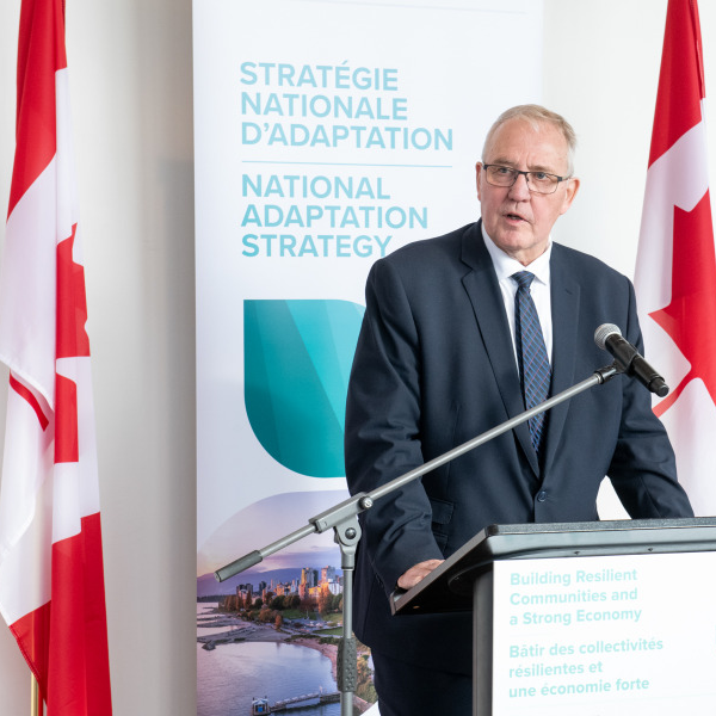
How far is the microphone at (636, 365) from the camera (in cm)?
183.8
